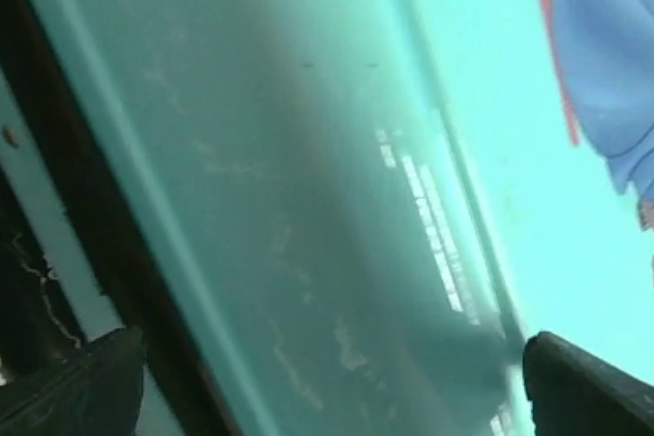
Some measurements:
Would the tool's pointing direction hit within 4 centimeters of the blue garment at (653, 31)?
no

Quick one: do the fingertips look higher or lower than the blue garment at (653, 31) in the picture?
lower

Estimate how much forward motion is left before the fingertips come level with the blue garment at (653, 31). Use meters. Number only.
0.104

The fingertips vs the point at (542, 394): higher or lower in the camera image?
higher

